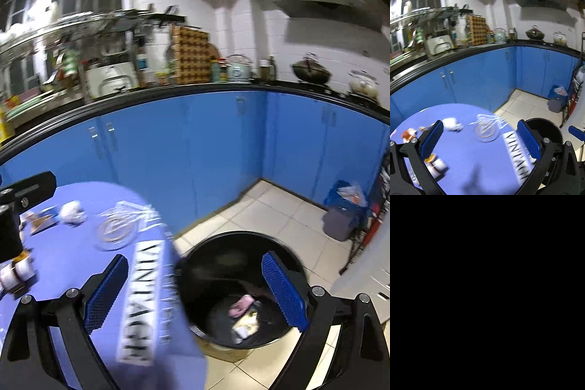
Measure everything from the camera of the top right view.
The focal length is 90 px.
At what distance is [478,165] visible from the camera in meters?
0.187

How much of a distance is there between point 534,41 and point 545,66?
468mm

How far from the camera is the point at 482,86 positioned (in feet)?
2.694

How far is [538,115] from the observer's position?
1.030 m

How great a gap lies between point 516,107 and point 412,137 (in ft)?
3.837

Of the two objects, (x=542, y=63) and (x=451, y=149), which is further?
(x=542, y=63)

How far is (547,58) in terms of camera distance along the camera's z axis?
3.068 feet

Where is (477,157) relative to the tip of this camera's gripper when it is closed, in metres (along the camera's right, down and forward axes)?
(-0.014, 0.126, 0.074)

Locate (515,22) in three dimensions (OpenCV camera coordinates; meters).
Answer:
(0.580, -1.427, 1.282)

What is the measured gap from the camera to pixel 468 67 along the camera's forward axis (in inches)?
24.81

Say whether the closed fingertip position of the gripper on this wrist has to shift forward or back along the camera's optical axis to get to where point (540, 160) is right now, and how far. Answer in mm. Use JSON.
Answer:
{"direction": "back", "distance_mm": 83}

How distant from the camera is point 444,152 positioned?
21.6 cm

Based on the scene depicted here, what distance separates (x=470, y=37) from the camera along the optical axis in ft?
3.304

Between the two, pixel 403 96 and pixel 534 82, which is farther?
pixel 534 82

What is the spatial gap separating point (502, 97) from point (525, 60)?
0.627 meters

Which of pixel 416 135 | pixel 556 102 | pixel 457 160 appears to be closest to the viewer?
pixel 457 160

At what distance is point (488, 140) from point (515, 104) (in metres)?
1.076

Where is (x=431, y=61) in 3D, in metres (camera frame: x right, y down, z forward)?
(-0.340, -0.221, 0.458)

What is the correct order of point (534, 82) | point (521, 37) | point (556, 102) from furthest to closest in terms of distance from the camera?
point (521, 37), point (534, 82), point (556, 102)

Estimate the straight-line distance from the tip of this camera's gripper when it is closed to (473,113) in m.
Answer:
0.224

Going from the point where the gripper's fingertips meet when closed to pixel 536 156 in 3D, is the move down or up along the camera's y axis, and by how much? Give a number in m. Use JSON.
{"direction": "down", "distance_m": 0.018}

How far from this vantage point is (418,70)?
0.381 metres

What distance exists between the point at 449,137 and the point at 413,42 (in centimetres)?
71.9

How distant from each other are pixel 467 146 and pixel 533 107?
1165 mm

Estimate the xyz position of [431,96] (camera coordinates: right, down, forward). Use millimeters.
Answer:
(-329, -7, 475)

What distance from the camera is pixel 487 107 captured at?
1.005 m

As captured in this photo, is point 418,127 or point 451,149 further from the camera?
point 418,127
